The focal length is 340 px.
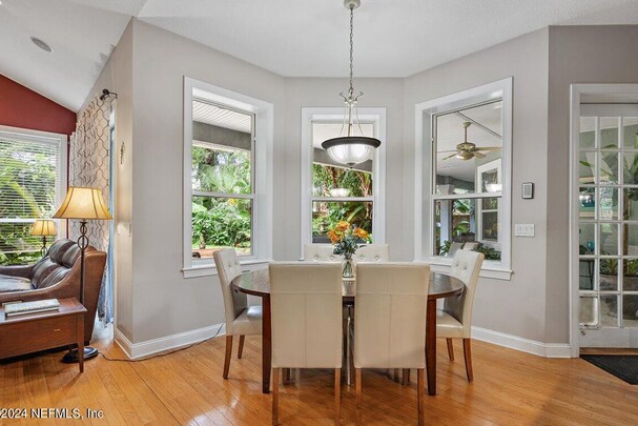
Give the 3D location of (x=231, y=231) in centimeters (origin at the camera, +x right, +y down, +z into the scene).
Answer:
(-99, 21, 393)

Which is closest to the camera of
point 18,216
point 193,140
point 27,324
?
point 27,324

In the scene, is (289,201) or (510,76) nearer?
(510,76)

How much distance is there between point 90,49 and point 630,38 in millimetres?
5033

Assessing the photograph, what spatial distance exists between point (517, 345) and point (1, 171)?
668 cm

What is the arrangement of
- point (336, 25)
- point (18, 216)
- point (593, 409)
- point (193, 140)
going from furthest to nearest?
point (18, 216) > point (193, 140) > point (336, 25) > point (593, 409)

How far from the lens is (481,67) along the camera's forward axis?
3372mm

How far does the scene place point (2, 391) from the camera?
235 centimetres

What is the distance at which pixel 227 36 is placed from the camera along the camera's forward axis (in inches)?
126

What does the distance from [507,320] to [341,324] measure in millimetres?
2042

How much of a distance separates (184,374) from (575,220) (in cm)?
343

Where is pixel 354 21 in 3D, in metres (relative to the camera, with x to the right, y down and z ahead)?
(0.31, -1.65, 2.93)

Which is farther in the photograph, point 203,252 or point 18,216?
point 18,216

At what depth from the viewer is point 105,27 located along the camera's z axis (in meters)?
3.06

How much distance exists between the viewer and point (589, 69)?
116 inches

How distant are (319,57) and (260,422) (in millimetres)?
3271

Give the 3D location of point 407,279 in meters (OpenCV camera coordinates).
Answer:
(0.50, 0.37, 1.92)

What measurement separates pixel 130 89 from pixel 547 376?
13.3ft

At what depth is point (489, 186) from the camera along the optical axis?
3480 mm

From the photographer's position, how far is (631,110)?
10.1ft

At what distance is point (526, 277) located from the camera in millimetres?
3067

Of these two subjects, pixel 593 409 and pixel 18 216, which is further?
pixel 18 216

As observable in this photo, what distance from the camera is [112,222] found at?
11.3ft
